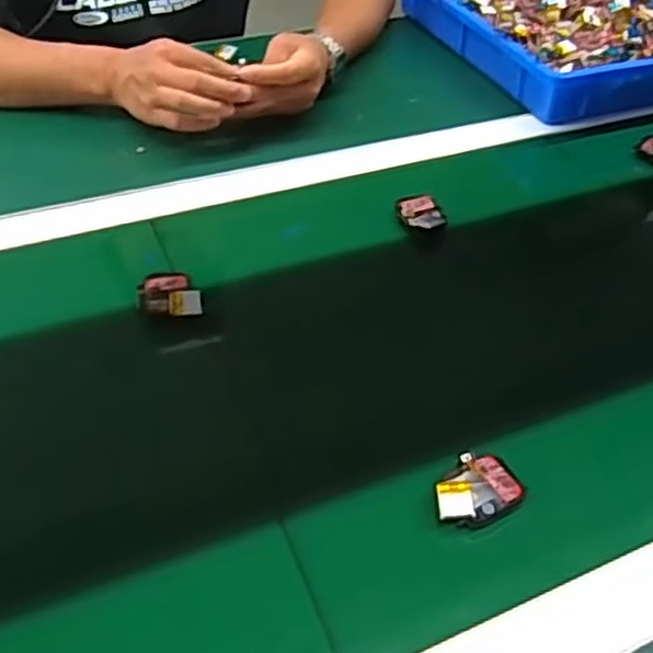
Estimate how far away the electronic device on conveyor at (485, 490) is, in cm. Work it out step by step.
Endpoints: (433, 490), (525, 490)
Physical span ~ 5.4 cm
Span in the image = 525 - 433 = 92 px
Focal length ~ 780 px
Depth = focal length * physical span / span in the image = 780 * 5.4 / 92 = 45.8 cm
